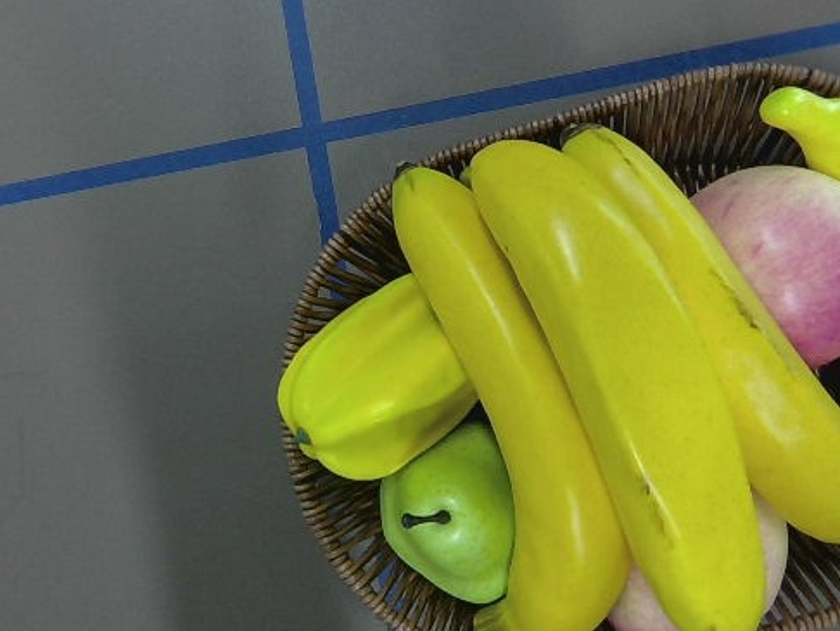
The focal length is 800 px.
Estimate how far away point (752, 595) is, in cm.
25.7
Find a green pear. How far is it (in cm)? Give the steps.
Location: (455, 512)
Edge pixels: (447, 438), (447, 593)
Apparent size = 593 - 438 = 155 px
Actual size ≈ 6.0 cm
Depth = focal length * actual size / apparent size = 800 * 6.0 / 155 = 31.0 cm
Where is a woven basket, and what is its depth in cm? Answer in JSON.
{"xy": [353, 261], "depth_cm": 35.4}
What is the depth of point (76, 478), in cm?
39.3
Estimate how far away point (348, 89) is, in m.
0.39
